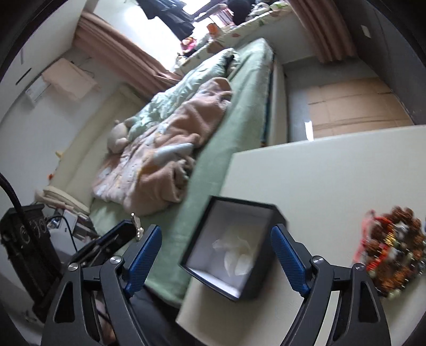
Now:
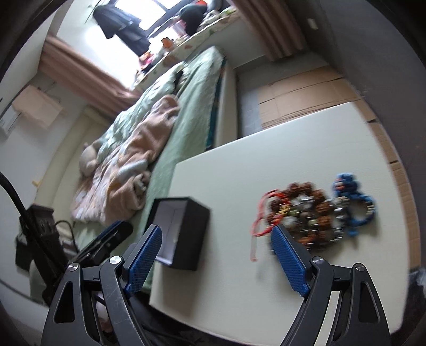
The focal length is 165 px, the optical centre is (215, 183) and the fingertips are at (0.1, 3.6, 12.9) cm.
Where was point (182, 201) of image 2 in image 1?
[257, 207]
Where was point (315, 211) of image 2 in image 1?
[411, 242]
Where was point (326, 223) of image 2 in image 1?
[419, 258]
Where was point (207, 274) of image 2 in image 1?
[271, 305]
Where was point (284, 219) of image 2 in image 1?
[388, 251]
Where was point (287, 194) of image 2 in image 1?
[391, 220]
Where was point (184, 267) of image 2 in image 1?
[244, 293]
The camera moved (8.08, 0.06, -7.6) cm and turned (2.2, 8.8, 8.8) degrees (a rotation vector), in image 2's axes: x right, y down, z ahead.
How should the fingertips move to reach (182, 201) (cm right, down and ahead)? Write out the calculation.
In image 1: (257, 207)
Lens distortion: small
With the camera's turn undone = (257, 207) rotated by (-2.2, -8.8, -8.8) degrees = (235, 208)
Shift in x = 235 - 182 = 53 px
Pixels from centre = 235 - 215 = 20 px
Depth = (focal length × move right - pixels from centre × move ahead) / shift = (165 × 8.08 - 20 × (-7.6)) / 53 = (1333.2 - (-152)) / 53 = 1485.2 / 53 = 28.0 cm
Right of the camera = (x - centre x) × depth / focal length = (182 - 215) × 28.0 / 165 = -5.6 cm
Down from the camera = (y - centre y) × depth / focal length = (201 - 183) × 28.0 / 165 = 3.1 cm
Offset = (right, down, depth) - fingertips = (-5.6, 3.1, 28.0) - (0.1, 3.6, 12.9) = (-5.7, -0.5, 15.1) cm
Is that point where the fingertips would close? no
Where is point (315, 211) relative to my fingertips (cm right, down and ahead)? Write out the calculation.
In image 1: (411, 242)
Lens distortion: too large to triangulate
Depth ≈ 16.5 cm
Right of the camera ≈ 11.6 cm
Down from the camera ≈ 3.3 cm
Offset = (right, down, depth) - fingertips = (11.6, 3.3, 16.5) - (0.1, 3.6, 12.9) = (11.5, -0.3, 3.6) cm
Is that point where the fingertips would close? no
